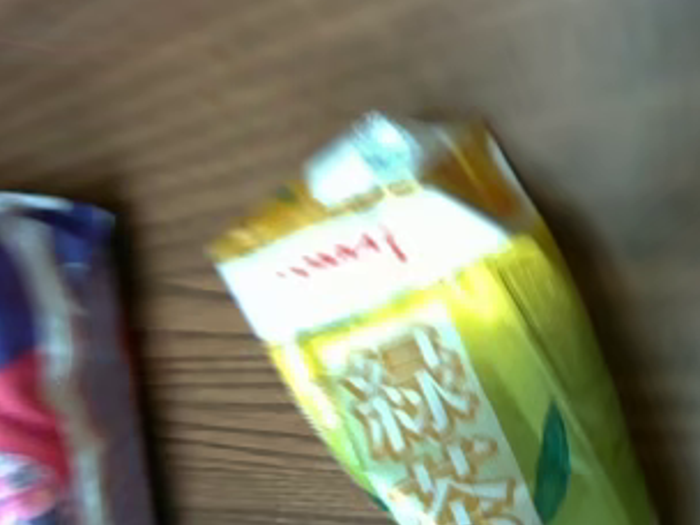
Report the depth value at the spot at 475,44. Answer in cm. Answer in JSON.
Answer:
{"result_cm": 15.9}
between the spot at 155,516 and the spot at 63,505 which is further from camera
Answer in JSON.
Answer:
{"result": "spot at 155,516"}
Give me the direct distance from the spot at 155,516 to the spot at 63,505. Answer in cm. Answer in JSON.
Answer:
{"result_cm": 6.0}
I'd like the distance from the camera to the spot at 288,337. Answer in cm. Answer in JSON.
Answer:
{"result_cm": 14.6}
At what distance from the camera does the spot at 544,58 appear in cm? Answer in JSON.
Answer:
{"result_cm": 15.2}
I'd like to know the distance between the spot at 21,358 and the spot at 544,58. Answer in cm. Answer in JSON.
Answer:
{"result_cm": 13.6}
